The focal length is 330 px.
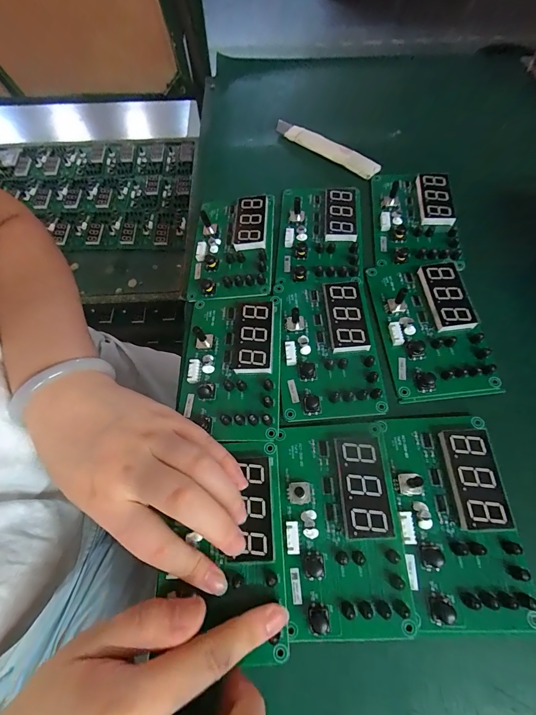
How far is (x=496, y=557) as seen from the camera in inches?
7.88

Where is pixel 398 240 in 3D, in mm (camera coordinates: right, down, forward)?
(120, -108, 307)

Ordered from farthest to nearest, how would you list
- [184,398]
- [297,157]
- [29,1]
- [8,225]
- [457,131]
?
[29,1] > [457,131] > [297,157] > [8,225] > [184,398]

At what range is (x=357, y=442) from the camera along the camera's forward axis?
0.221 meters

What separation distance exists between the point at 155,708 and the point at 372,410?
19.3 cm

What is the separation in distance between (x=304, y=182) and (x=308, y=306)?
187 millimetres

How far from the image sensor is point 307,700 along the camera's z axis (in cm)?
50.6

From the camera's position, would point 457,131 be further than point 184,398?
Yes

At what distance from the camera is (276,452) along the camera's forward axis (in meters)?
0.231

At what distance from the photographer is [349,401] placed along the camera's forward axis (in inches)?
9.63

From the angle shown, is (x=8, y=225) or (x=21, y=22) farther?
(x=21, y=22)

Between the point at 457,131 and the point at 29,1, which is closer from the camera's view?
the point at 457,131

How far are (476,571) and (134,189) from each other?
3.204ft

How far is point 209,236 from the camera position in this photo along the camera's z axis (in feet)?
1.049

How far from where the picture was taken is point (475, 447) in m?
0.219

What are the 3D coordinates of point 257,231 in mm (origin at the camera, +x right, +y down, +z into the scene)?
(-9, -113, 300)

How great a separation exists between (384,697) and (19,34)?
1.354 m

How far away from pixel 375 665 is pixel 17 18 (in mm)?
1329

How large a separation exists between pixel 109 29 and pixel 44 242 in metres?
0.695

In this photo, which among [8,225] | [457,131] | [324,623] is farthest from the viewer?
[457,131]

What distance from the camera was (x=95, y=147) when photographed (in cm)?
91.1

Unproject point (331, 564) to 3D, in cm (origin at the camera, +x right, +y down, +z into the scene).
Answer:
(3.9, 12.6, 20.2)

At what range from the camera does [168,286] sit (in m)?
0.719
